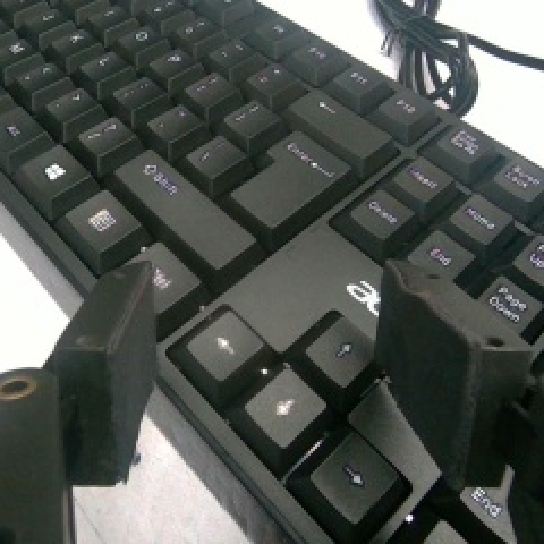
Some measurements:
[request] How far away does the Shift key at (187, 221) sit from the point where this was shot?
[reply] 131mm
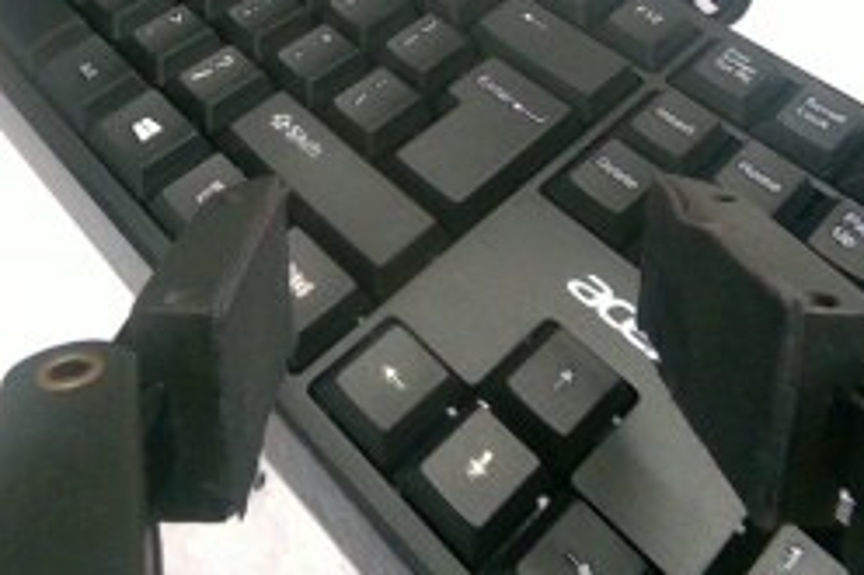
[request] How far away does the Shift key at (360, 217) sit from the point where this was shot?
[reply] 138mm
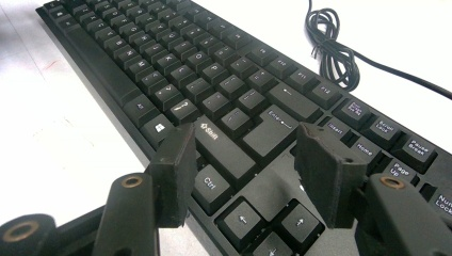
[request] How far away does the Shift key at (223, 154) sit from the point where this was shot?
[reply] 129mm
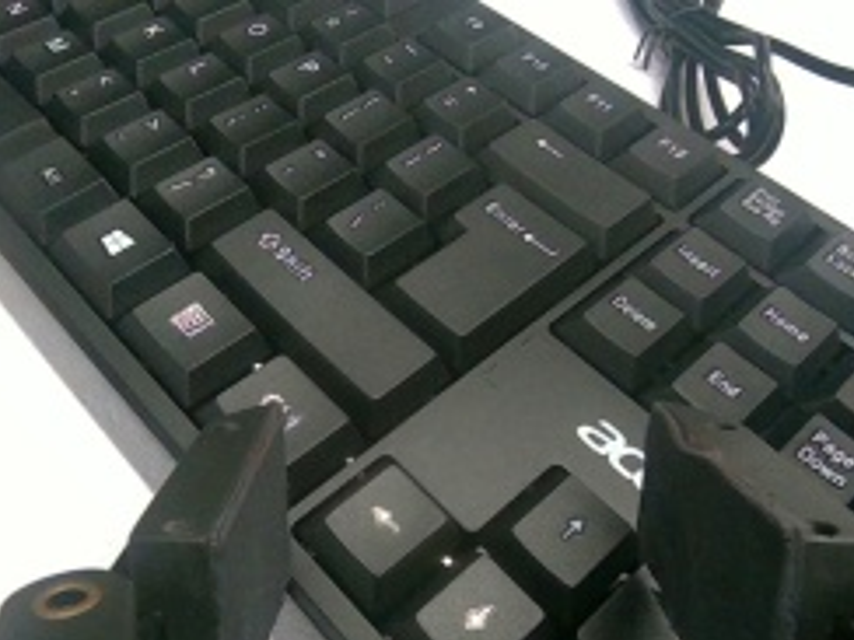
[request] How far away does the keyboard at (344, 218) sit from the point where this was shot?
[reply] 140mm
